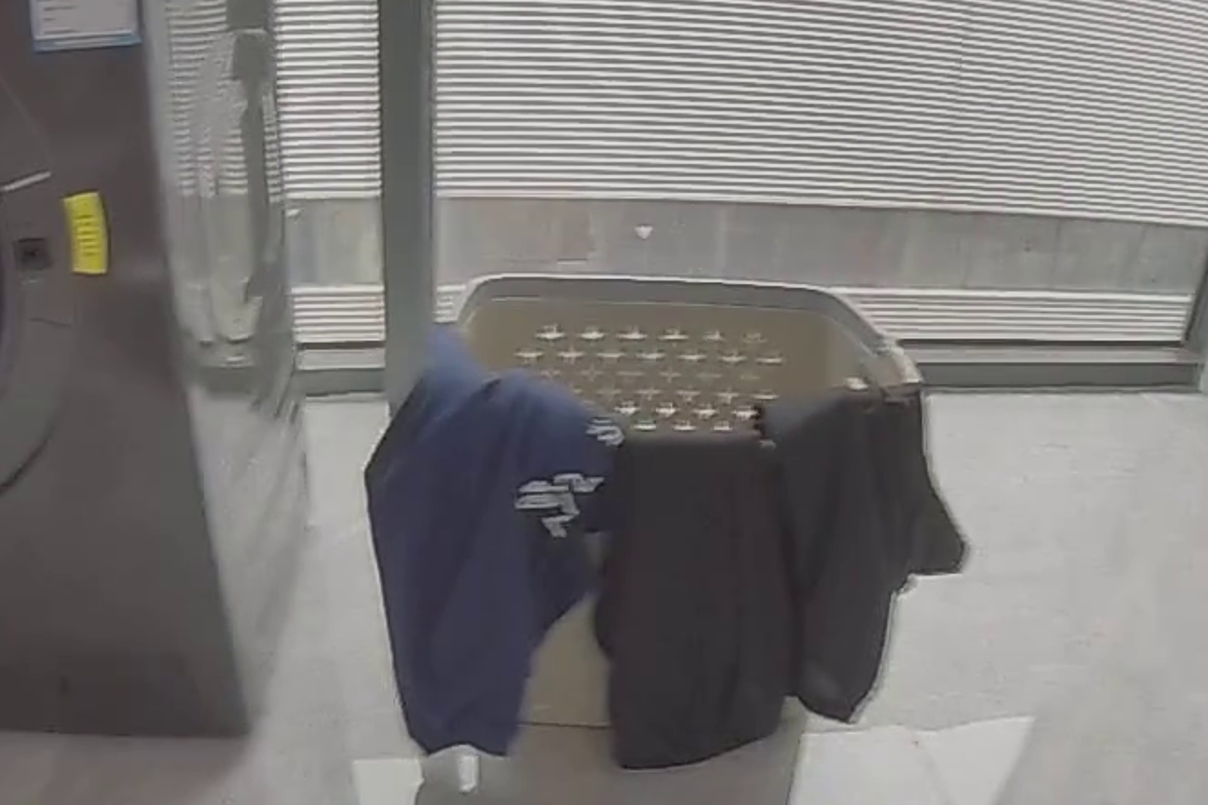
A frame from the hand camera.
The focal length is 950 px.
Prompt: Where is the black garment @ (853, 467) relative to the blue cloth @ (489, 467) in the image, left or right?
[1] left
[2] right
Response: 2

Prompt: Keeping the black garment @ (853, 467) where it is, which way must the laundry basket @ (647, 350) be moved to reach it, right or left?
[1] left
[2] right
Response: 2

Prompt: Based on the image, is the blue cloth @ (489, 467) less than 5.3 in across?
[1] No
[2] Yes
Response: 1

